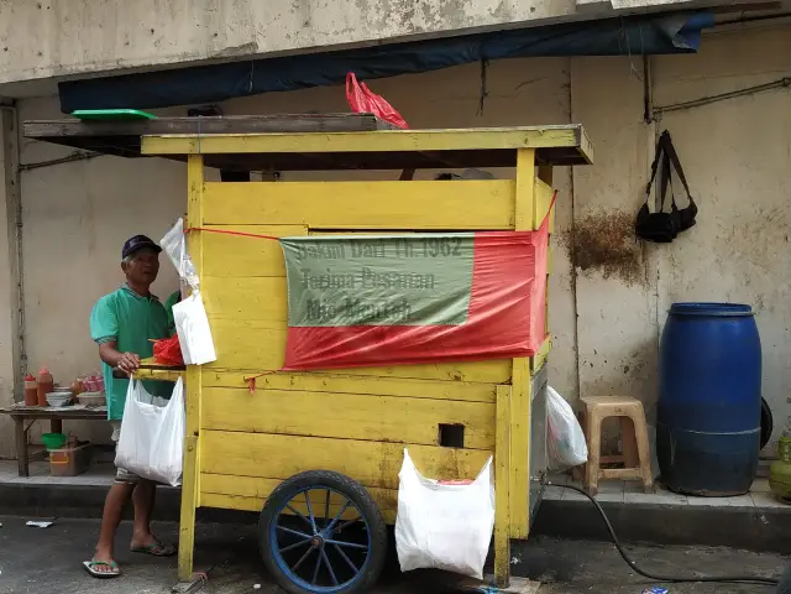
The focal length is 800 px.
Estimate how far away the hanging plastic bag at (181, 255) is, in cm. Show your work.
Endpoints: (177, 218), (197, 290)
Real span ≈ 39.6 cm
Span in the image = √((197 − 177)² + (290 − 218)²) = 75 px
Distance = focal length × real span / span in the image = 800 × 39.6 / 75 = 422.4 cm
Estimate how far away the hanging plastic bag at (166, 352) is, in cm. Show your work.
Endpoints: (174, 333), (174, 366)
Real span ≈ 17.8 cm
Span in the image = 366 − 333 = 33 px
Distance = focal length × real span / span in the image = 800 × 17.8 / 33 = 431.5 cm
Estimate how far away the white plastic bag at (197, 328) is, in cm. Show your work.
Endpoints: (186, 298), (202, 364)
Real span ≈ 35.8 cm
Span in the image = √((202 − 186)² + (364 − 298)²) = 68 px
Distance = focal length × real span / span in the image = 800 × 35.8 / 68 = 421.2 cm
